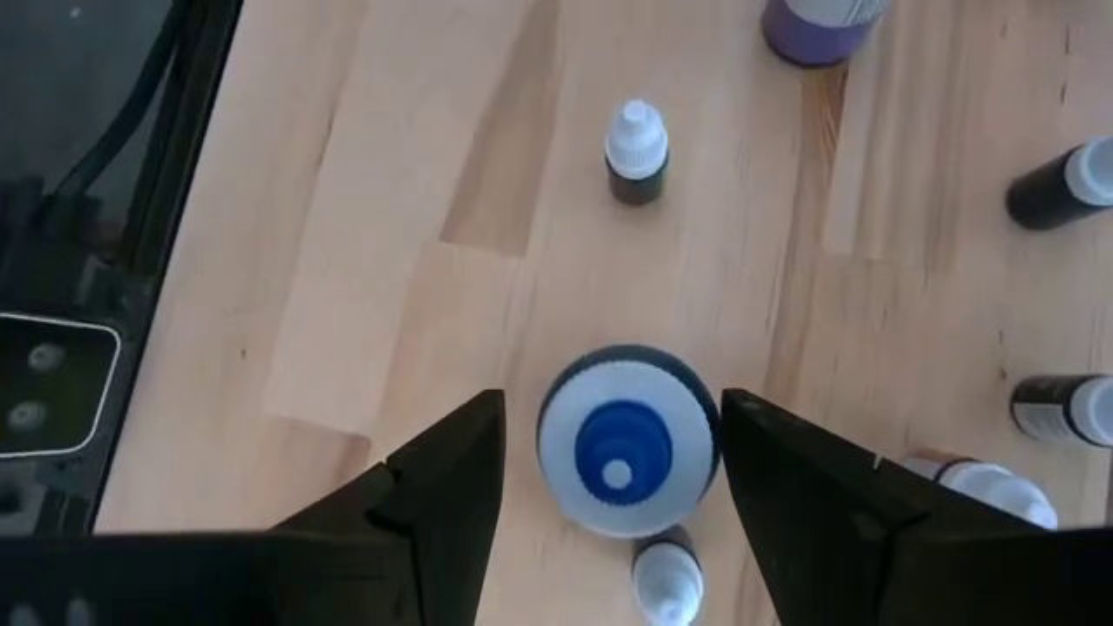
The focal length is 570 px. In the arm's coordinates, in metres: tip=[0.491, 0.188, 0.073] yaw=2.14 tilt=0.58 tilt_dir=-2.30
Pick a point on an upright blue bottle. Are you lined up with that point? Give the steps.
Upright blue bottle: pixel (625, 442)
Going straight down, the gripper lands at: (620, 413)
Gap right in the image: about 0.003 m
Gap up in the image: about -0.005 m
Image right, in the arm's axes = (cos(yaw), sin(yaw)) = (cos(2.14), sin(2.14)) = (-0.539, 0.842)
Image up, in the arm's axes = (-sin(yaw), cos(yaw)) = (-0.842, -0.539)
Move = gap right * image right + gap up * image up = 0.003 * (-0.539, 0.842) + (-0.005) * (-0.842, -0.539) = (0.003, 0.005) m
Goal = tip + move = (0.491, 0.188) + (0.003, 0.005) = (0.494, 0.193) m
Length of the move = sqrt(0.003^2 + 0.005^2) = 0.006 m
Lined up (within 0.02 m)? 0.006 < 0.02, so yes
